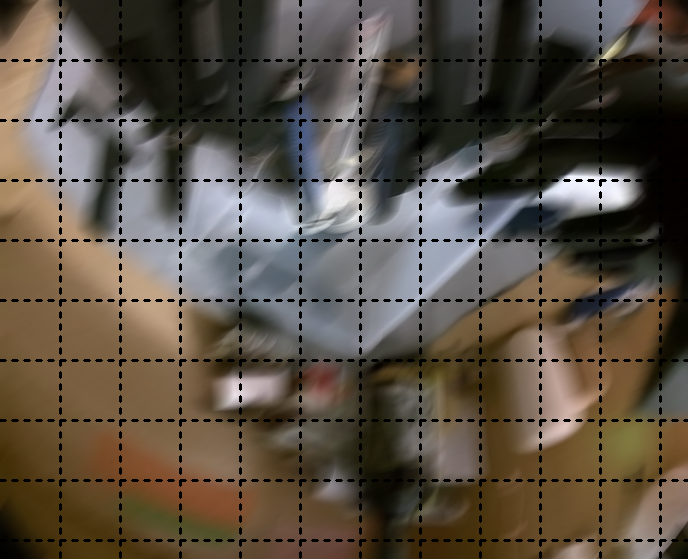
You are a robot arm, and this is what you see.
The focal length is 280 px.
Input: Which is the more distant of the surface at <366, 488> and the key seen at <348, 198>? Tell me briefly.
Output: That's the surface at <366, 488>.
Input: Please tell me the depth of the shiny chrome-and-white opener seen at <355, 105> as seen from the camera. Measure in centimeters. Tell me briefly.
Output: Its depth is about 13.2 cm.
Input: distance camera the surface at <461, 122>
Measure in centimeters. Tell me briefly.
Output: Roughly 6.1 cm.
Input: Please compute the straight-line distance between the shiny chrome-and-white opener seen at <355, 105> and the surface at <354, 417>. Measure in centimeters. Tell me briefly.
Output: Roughly 30.5 cm.
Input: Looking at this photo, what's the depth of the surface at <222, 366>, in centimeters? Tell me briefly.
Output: Maybe 32.1 cm.
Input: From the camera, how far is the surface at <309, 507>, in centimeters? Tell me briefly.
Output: Maybe 29.1 cm.
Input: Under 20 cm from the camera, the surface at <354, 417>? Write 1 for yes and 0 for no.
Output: 0
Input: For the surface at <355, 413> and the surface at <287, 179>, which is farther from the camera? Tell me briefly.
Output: The surface at <355, 413> is further.
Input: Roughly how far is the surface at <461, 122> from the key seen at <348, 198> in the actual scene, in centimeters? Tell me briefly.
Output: That's roughly 6.4 cm.
